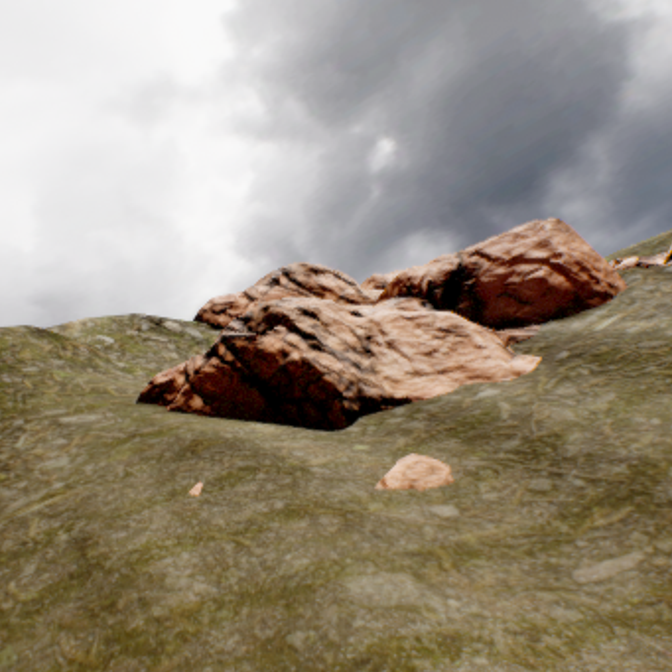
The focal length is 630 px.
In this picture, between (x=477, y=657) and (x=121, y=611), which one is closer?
(x=477, y=657)

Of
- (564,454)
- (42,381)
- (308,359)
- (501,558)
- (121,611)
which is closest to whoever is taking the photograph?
(121,611)

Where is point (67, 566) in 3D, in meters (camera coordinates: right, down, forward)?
(-7.54, 6.49, 16.63)

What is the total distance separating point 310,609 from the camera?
13666mm

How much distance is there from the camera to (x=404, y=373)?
96.9ft

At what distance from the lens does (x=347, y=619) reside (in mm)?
13169

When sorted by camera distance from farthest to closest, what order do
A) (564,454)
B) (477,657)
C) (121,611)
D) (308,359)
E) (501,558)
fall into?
(308,359) > (564,454) > (501,558) > (121,611) > (477,657)

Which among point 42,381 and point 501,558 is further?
point 42,381

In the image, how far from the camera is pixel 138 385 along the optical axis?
38.2 m

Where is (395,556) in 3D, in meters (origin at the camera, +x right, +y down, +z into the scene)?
(1.32, 5.44, 15.82)

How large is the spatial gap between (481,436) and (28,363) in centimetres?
2900

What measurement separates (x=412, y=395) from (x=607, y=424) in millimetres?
8337

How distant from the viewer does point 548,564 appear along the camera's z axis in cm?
1584

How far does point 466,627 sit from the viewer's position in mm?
13128

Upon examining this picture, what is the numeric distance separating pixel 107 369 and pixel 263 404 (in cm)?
1687

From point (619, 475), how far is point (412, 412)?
9.07 meters

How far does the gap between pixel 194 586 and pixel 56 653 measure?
3431 mm

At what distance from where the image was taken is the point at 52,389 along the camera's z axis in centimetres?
3431

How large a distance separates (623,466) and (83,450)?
1975 centimetres

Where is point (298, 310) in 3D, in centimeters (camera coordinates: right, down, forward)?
(-213, -126, 3250)

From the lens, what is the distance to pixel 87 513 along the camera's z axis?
19.5 meters

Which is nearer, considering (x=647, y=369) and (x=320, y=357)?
(x=647, y=369)

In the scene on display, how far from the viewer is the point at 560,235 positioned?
3619 centimetres
